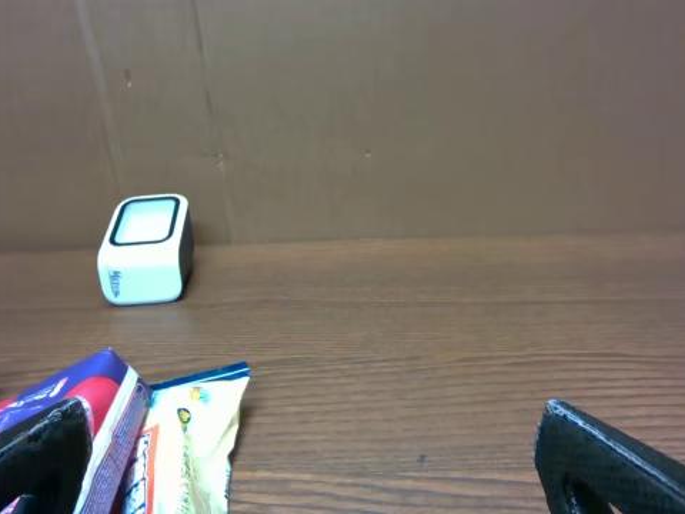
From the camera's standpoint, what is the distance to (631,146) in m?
0.587

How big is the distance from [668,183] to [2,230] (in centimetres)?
92.1

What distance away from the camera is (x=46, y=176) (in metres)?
0.615

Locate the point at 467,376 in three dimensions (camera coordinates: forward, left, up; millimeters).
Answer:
(383, -100, -96)

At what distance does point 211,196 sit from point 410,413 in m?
0.410

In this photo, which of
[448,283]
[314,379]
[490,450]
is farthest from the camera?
[448,283]

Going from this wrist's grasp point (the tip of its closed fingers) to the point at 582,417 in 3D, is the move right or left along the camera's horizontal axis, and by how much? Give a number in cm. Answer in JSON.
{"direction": "right", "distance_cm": 5.0}

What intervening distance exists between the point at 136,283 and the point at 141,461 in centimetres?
28.1

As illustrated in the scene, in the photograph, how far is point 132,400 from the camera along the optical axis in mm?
266

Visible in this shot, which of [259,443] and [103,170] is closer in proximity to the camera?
[259,443]

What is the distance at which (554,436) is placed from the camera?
0.092m

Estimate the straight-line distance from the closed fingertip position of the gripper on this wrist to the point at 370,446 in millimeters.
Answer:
247

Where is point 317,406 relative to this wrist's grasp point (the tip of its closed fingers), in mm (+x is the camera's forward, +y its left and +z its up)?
(261, 13, -80)

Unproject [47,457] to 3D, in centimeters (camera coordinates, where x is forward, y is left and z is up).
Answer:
(7.8, 5.2, -3.5)

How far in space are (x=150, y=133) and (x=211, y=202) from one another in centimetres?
11.8

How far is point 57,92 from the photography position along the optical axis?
565mm

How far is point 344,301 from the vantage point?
49.3 cm

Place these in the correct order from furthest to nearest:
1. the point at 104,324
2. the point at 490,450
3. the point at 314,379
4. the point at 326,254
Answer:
the point at 326,254, the point at 104,324, the point at 314,379, the point at 490,450

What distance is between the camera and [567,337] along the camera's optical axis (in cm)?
42.5

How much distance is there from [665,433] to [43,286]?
0.641 m

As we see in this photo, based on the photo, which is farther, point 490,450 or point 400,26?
point 400,26

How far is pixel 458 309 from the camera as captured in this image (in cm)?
47.5

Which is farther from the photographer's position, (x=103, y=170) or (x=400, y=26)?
(x=103, y=170)

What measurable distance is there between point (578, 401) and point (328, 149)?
39.3cm

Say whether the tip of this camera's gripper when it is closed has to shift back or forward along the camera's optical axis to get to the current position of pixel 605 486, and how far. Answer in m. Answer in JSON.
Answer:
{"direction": "back", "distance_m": 0.018}

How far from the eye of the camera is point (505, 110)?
1.872 feet

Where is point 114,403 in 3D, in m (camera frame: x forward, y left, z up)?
(0.250, 0.128, -0.082)
